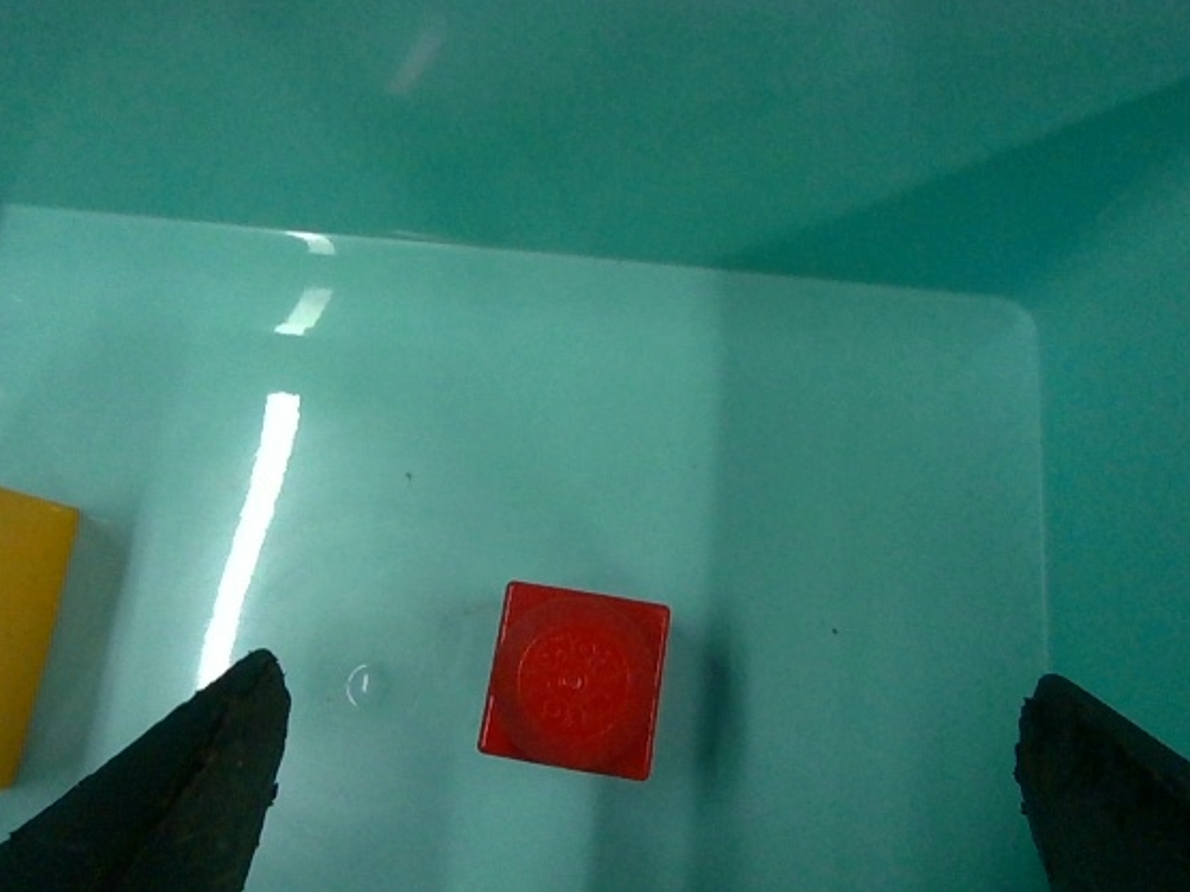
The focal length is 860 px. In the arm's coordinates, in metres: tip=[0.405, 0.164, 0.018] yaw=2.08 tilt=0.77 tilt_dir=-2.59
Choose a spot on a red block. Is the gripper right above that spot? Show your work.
Red block: at (574, 679)
Spot straight below the gripper: (634, 624)
Gap right in the picture ≈ -0.010 m
Gap up in the picture ≈ -0.009 m
Picture right, in the arm's axes = (cos(yaw), sin(yaw)) = (cos(2.08), sin(2.08)) = (-0.487, 0.873)
Picture up, in the arm's axes = (-sin(yaw), cos(yaw)) = (-0.873, -0.487)
Move = gap right * picture right + gap up * picture up = -0.010 * (-0.487, 0.873) + (-0.009) * (-0.873, -0.487) = (0.013, -0.004) m
Goal = tip + move = (0.405, 0.164) + (0.013, -0.004) = (0.418, 0.160) m
Length of the move = sqrt(0.013^2 + (-0.004)^2) = 0.014 m
Lined up (within 0.02 m)? 0.014 < 0.02, so yes
